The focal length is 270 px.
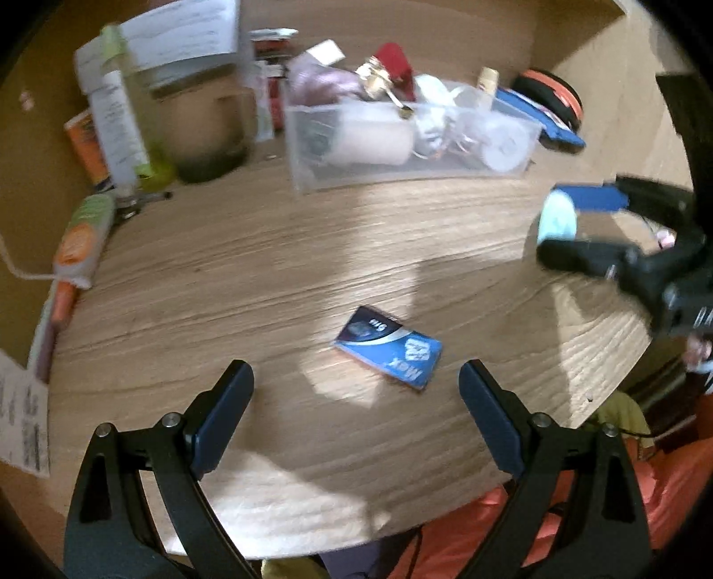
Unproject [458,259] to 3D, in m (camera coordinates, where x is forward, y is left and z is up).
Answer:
(0.172, -0.067, 0.019)

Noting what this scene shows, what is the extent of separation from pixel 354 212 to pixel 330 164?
0.144 feet

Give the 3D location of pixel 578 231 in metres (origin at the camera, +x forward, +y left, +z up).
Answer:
(0.201, -0.221, 0.057)

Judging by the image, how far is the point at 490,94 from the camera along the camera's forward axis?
0.358m

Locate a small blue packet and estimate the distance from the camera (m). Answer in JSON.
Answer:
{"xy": [388, 347], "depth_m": 0.126}

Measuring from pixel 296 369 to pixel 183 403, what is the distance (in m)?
0.064

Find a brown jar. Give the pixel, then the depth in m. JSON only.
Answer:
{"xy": [208, 133], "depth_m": 0.197}

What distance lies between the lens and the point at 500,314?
0.145 metres

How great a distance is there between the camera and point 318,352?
0.432 ft

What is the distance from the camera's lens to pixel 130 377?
4.50 inches

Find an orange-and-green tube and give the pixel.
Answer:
(81,241)

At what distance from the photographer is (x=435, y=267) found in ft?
0.547

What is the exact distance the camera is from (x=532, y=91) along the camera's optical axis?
32.5cm

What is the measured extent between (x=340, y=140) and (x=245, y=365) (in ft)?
0.539

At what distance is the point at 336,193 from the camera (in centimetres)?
21.6

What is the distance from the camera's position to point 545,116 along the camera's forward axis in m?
0.296

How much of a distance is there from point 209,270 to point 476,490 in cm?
19.7

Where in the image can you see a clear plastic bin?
[409,137]

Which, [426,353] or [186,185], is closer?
[426,353]

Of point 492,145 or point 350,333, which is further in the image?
point 492,145

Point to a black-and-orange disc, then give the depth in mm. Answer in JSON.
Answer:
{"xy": [550, 96], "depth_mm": 296}

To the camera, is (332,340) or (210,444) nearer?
(210,444)
